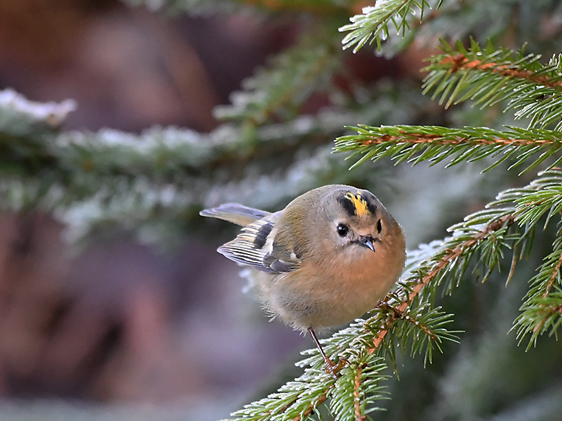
depth of the small bird at (318, 256)
Use cm. No need to be exact. Leave out the unit.
36

